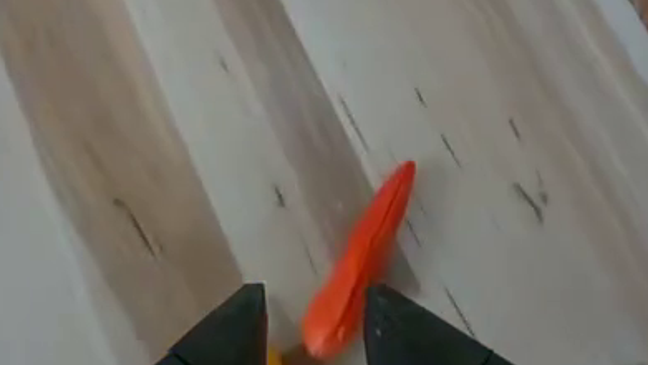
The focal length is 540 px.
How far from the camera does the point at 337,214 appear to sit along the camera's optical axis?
0.15 m

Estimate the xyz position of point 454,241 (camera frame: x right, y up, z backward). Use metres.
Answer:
(0.036, -0.017, -0.152)

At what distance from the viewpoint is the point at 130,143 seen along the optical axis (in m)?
0.16

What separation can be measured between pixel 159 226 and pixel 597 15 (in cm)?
13.9

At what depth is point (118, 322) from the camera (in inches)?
5.90

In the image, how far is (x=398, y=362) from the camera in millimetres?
84

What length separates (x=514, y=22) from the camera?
0.16m

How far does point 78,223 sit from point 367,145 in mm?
89

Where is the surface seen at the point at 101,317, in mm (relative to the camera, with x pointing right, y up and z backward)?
(-65, -40, -150)

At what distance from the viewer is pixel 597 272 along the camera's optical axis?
150 mm

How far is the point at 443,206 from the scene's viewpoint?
0.15 m

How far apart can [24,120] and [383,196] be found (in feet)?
0.37

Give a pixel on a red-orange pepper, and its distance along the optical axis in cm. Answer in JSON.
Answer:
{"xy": [360, 256], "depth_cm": 14.2}

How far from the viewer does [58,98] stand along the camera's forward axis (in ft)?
0.53

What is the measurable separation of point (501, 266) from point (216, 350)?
0.332ft
